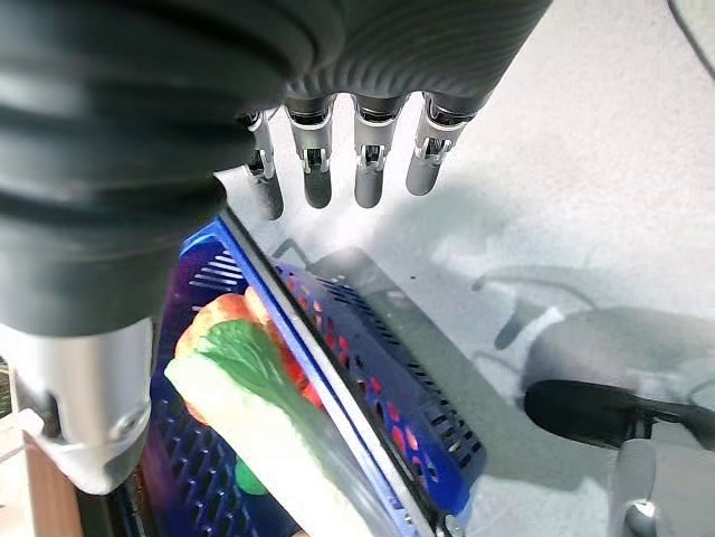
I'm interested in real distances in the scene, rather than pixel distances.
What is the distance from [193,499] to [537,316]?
53.2 cm

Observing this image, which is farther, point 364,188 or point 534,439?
point 534,439

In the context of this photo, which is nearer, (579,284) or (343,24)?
(343,24)

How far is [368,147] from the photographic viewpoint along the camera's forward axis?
15.5cm

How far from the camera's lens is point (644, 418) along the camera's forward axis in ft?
1.384

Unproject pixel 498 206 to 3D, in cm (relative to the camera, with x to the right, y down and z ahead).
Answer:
(26.0, -13.4, 59.2)

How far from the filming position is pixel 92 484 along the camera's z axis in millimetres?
75

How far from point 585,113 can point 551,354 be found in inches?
14.92

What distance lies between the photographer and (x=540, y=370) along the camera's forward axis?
0.535 meters

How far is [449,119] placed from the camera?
0.126 meters

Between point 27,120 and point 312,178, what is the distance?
0.131 metres

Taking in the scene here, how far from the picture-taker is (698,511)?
7.75 inches

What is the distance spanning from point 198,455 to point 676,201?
72.4 centimetres

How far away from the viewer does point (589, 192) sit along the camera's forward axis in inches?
21.38

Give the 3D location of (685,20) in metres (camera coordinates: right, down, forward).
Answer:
(0.509, -0.396, 0.513)

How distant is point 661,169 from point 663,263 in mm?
136

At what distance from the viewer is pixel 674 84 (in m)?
0.513

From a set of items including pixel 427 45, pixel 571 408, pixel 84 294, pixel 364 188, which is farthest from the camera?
pixel 571 408

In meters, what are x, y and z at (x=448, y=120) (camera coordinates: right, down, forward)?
(0.038, -0.059, 0.127)

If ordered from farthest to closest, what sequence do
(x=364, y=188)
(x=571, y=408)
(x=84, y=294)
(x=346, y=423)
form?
(x=571, y=408), (x=346, y=423), (x=364, y=188), (x=84, y=294)

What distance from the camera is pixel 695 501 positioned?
0.667 feet

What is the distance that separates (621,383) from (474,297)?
0.223 m
